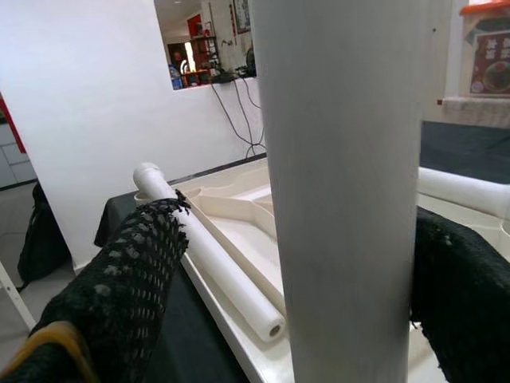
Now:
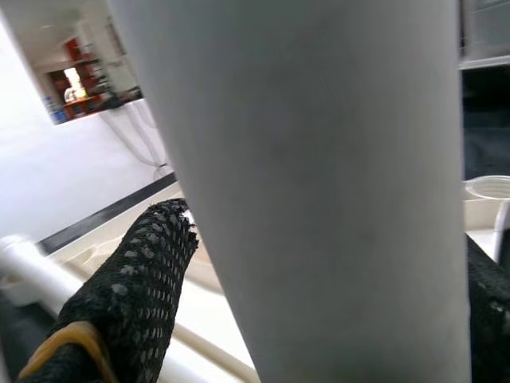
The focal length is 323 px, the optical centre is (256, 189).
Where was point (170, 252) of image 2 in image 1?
on the gripper
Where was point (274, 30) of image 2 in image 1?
out of view
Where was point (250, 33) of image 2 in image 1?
out of view
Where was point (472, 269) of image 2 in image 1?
on the gripper
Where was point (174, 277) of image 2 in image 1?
on the gripper
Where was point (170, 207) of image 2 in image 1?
on the gripper
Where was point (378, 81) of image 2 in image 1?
out of view
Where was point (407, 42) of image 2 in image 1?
out of view
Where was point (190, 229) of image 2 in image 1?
on the gripper
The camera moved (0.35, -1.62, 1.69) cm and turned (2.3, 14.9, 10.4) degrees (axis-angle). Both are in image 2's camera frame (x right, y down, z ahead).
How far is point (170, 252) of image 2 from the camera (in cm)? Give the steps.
In image 1: it moves with the camera, so can't triangulate
Depth by eye ~ 7.5 cm
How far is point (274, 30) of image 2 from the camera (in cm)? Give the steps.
In image 1: out of view, so can't triangulate
Depth by eye ~ 3.8 cm
